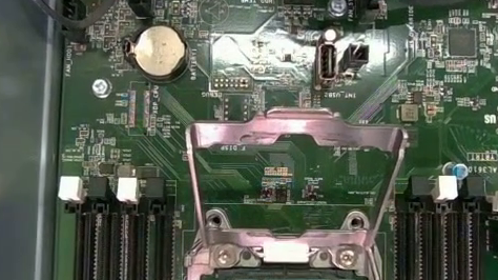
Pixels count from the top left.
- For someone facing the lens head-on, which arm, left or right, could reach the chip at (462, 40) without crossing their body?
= left
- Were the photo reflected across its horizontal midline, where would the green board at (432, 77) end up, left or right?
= right
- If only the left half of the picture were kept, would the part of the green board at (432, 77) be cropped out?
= yes
